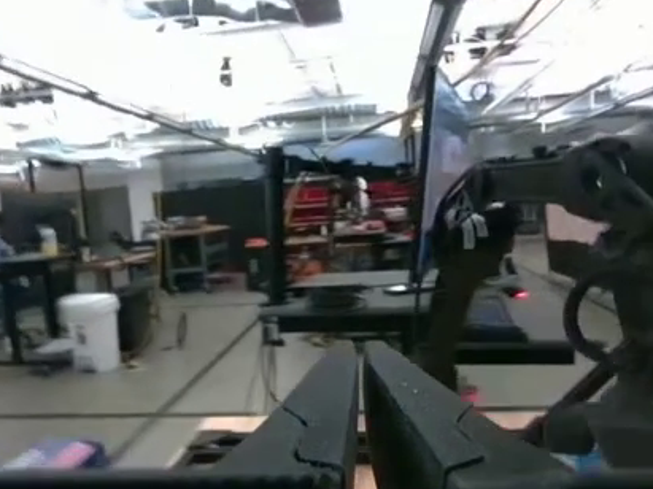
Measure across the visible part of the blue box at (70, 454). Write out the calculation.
Real span ≈ 4.2 cm
Opposite edges: (23, 454), (105, 454)
Apparent span = 105 - 23 = 82 px
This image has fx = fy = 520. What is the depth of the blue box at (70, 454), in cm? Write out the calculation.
Distance = focal length × real span / apparent span = 520 × 4.2 / 82 = 26.6 cm
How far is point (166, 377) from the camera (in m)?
3.847
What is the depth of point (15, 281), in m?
4.111
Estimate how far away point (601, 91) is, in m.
4.748
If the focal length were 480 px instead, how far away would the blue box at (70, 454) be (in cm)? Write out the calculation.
Distance = focal length × real span / apparent span = 480 × 4.2 / 82 = 24.6 cm
